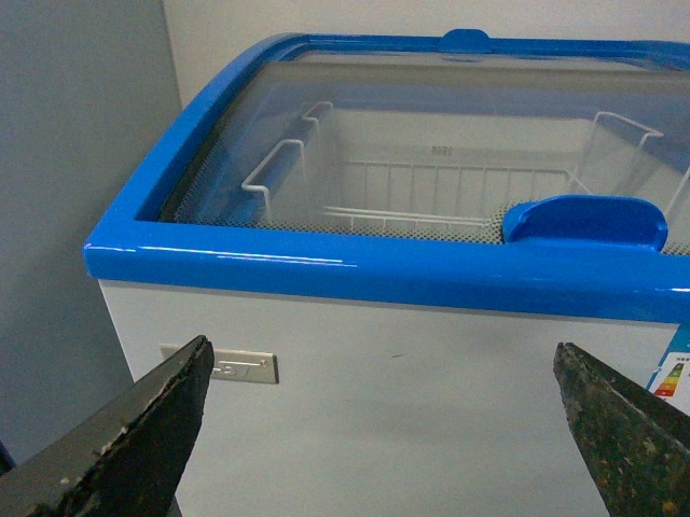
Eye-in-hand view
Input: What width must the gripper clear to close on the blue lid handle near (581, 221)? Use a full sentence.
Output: A gripper closing on the blue lid handle near (581, 221) needs an opening of about 1.0 inches.
